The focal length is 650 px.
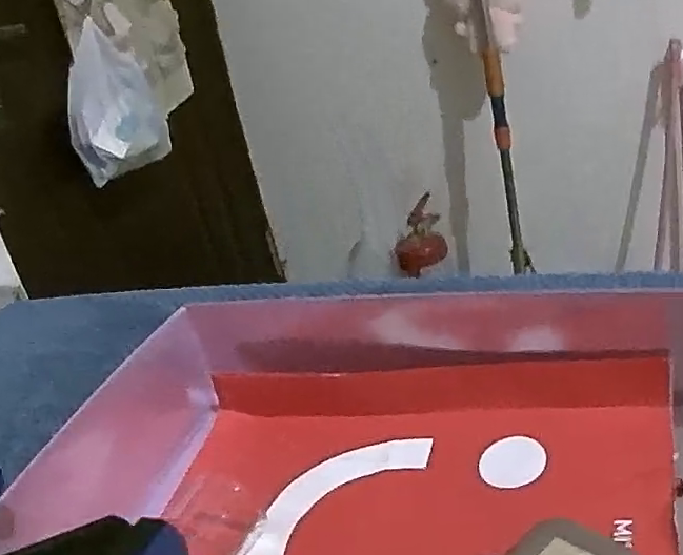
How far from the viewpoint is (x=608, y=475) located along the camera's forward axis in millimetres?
259

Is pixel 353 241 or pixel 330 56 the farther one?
pixel 353 241

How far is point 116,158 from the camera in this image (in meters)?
1.10

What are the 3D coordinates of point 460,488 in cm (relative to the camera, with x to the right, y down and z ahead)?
(5.4, 9.8, 28.4)

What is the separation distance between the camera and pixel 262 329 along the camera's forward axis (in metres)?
0.36

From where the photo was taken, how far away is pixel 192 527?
0.31m

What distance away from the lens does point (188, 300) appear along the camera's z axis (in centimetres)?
55.6

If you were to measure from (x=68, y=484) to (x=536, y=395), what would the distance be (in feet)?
0.78

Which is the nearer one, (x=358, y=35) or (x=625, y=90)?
(x=625, y=90)

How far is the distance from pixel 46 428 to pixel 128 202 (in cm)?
89.8

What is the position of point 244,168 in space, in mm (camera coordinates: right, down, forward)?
(-258, -286, 1670)

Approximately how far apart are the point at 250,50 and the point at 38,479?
56.57 inches

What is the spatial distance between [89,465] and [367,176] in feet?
4.46

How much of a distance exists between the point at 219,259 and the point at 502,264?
0.70 metres

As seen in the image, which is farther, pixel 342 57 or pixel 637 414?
pixel 342 57

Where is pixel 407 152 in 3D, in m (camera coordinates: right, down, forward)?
(0.154, -0.301, 1.532)

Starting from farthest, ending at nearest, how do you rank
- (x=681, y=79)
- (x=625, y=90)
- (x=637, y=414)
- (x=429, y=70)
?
(x=429, y=70) → (x=625, y=90) → (x=681, y=79) → (x=637, y=414)

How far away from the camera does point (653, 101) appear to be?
123.9cm

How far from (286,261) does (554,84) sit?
2.900 feet

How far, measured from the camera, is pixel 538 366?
302 mm

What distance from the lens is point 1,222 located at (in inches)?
37.60

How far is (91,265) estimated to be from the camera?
1145 mm

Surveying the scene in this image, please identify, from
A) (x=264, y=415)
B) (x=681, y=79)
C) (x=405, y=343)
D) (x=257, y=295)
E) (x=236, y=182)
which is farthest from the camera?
(x=236, y=182)
